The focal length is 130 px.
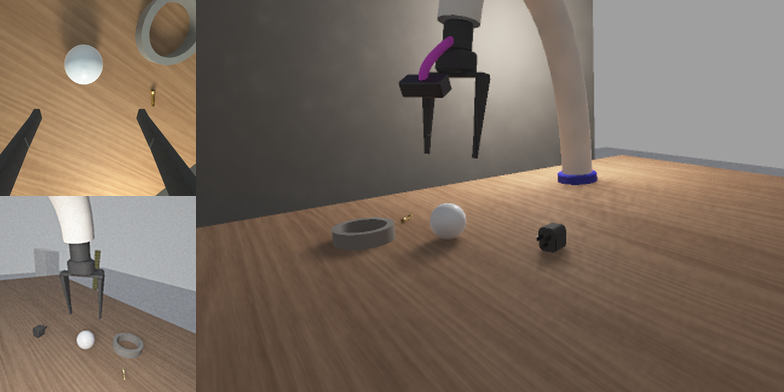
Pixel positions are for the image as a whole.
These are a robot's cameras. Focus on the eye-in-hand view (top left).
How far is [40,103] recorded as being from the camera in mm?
236

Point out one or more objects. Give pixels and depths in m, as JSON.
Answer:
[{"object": "bolt", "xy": [152, 93], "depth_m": 0.247}, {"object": "ball", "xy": [83, 64], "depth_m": 0.163}]

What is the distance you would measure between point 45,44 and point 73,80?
0.077 meters

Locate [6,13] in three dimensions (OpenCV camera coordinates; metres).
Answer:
(-0.131, -0.120, 0.175)

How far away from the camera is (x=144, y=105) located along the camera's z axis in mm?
266

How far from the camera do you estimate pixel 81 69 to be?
0.541 feet

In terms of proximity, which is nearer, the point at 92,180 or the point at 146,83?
the point at 146,83

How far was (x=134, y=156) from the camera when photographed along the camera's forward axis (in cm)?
32.1

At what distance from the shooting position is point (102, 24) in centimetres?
19.8

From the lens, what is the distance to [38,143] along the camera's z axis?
0.272 m

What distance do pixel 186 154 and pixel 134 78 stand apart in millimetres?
252

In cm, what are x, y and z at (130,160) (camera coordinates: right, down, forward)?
(7.8, 15.4, 32.5)

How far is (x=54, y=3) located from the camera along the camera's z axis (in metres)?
0.179

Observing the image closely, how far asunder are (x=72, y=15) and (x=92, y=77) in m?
0.098

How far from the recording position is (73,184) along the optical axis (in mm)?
339

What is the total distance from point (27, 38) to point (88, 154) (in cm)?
26.2
